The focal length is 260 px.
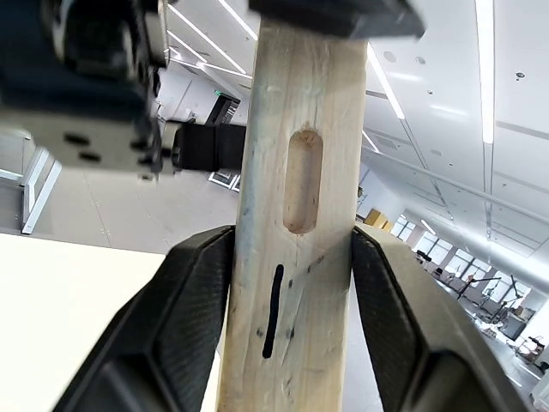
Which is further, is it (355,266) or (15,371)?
(15,371)

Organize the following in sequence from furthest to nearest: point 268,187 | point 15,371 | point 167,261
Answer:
point 15,371 > point 268,187 > point 167,261

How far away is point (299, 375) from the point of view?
0.086 m

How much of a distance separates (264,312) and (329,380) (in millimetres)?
32

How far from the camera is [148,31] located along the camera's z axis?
101mm

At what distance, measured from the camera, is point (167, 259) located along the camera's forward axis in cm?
6.8

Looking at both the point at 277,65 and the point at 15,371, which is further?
the point at 15,371

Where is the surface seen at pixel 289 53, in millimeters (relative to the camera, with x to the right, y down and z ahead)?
(1, -57, 91)

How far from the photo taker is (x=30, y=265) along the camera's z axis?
51.3 cm

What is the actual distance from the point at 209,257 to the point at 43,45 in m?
0.076

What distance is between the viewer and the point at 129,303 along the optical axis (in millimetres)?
58

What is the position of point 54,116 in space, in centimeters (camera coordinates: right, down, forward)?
(-7.6, -3.3, 8.5)

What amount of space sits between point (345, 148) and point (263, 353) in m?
0.074

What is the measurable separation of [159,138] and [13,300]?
1.755 ft

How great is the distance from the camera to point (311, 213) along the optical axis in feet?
0.292

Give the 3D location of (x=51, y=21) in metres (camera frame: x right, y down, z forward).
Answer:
(-0.064, -0.053, 0.069)

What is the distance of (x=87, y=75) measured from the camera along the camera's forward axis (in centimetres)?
8.1

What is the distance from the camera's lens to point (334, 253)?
0.291ft

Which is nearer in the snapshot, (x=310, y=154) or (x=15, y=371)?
(x=310, y=154)

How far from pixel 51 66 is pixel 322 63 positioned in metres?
0.084

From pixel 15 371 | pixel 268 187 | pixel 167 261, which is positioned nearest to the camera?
pixel 167 261

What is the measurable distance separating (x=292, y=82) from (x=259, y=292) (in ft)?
0.238

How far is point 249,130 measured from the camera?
0.091 metres
